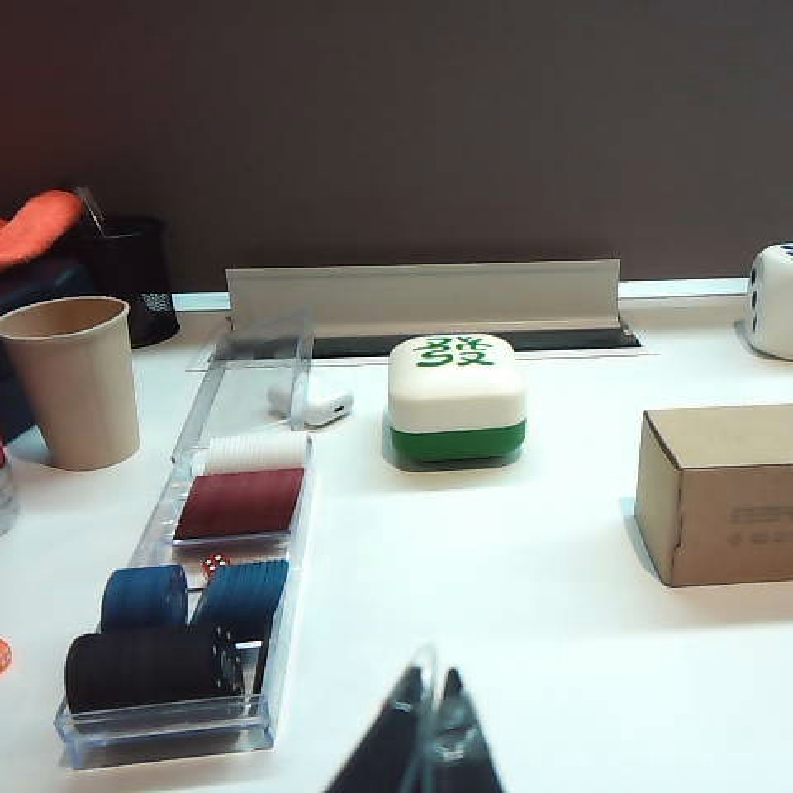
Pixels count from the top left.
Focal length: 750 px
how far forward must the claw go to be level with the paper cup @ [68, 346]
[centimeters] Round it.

Still 33 cm.

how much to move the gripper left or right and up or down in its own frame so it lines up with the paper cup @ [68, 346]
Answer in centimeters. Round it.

The gripper should go 24 cm to the left and 10 cm down.

